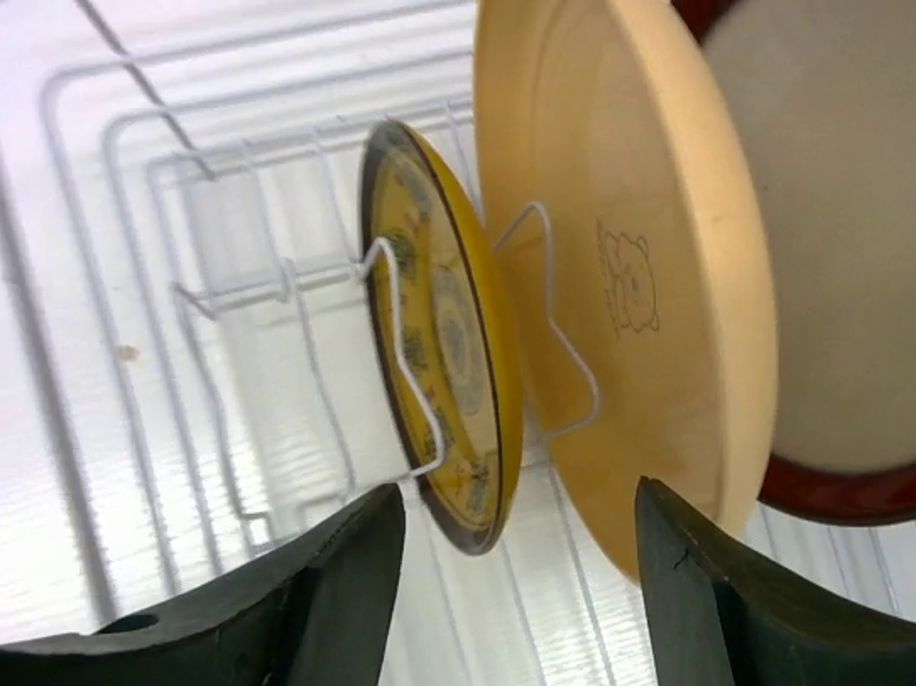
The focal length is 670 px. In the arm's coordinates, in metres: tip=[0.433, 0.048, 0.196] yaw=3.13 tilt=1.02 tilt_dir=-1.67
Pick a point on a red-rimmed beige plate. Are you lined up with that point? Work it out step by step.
Red-rimmed beige plate: pixel (911, 252)
Spot straight below the gripper: (505, 499)
Error right in the image ≈ 0.121 m
Error up in the image ≈ 0.071 m
Image right, in the arm's axes = (cos(yaw), sin(yaw)) = (cos(3.13), sin(3.13)) = (-1.000, 0.012)
Image up, in the arm's axes = (-sin(yaw), cos(yaw)) = (-0.012, -1.000)
Move = error right * image right + error up * image up = 0.121 * (-1.000, 0.012) + 0.071 * (-0.012, -1.000) = (-0.122, -0.070) m
New position = tip + move = (0.433, 0.048) + (-0.122, -0.070) = (0.311, -0.022) m
Length of the move = sqrt((-0.122)^2 + (-0.070)^2) = 0.141 m
Lined up (within 0.02 m)? 0.141 >= 0.02, so no
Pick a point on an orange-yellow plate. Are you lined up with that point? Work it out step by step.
Orange-yellow plate: pixel (624, 252)
Spot straight below the gripper: (505, 499)
Error right in the image ≈ 0.039 m
Error up in the image ≈ 0.077 m
Image right, in the arm's axes = (cos(yaw), sin(yaw)) = (cos(3.13), sin(3.13)) = (-1.000, 0.012)
Image up, in the arm's axes = (-sin(yaw), cos(yaw)) = (-0.012, -1.000)
Move = error right * image right + error up * image up = 0.039 * (-1.000, 0.012) + 0.077 * (-0.012, -1.000) = (-0.040, -0.077) m
New position = tip + move = (0.433, 0.048) + (-0.040, -0.077) = (0.393, -0.029) m
Length of the move = sqrt((-0.040)^2 + (-0.077)^2) = 0.087 m
Lined up (within 0.02 m)? 0.087 >= 0.02, so no
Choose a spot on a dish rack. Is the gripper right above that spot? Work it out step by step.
Dish rack: pixel (168, 203)
Spot straight below the gripper: (505, 499)
Error right in the image ≈ -0.148 m
Error up in the image ≈ 0.138 m
Image right, in the arm's axes = (cos(yaw), sin(yaw)) = (cos(3.13), sin(3.13)) = (-1.000, 0.012)
Image up, in the arm's axes = (-sin(yaw), cos(yaw)) = (-0.012, -1.000)
Move = error right * image right + error up * image up = -0.148 * (-1.000, 0.012) + 0.138 * (-0.012, -1.000) = (0.146, -0.140) m
New position = tip + move = (0.433, 0.048) + (0.146, -0.140) = (0.579, -0.092) m
Length of the move = sqrt(0.146^2 + (-0.140)^2) = 0.202 m
Lined up (within 0.02 m)? 0.202 >= 0.02, so no
